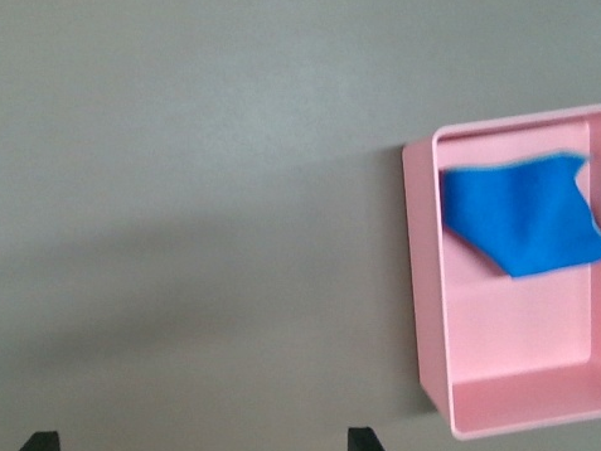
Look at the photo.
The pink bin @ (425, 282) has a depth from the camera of 53.9 centimeters.
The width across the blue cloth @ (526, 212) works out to 16.7 centimeters.
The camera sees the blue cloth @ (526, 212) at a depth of 55.3 centimeters.
